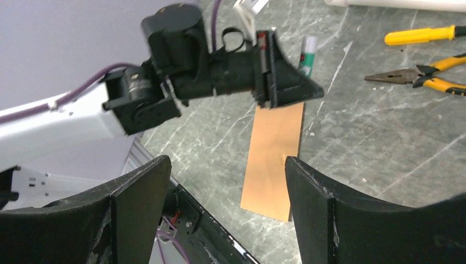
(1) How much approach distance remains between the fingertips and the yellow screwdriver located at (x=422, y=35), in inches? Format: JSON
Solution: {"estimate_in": 9.6}
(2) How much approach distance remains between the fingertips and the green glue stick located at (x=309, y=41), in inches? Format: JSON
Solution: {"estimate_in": 8.4}
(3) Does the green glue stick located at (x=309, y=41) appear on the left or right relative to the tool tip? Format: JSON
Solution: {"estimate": "right"}
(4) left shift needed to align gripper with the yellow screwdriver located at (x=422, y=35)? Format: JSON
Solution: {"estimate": false}
